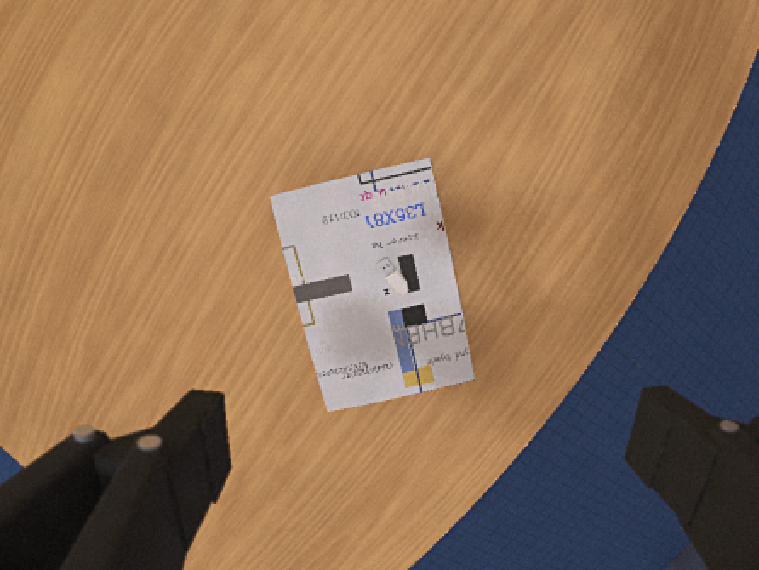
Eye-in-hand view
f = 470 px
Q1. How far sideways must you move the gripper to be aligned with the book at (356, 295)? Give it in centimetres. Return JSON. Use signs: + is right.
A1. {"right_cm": -3}

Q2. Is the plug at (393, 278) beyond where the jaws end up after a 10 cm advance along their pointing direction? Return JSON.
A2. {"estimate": true}

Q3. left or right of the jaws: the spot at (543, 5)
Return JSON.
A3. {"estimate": "right"}

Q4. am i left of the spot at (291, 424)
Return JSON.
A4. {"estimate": false}

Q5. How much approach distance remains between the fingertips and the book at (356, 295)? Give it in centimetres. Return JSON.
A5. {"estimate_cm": 25}

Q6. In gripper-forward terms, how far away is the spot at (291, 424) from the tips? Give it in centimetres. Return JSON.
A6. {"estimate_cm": 27}

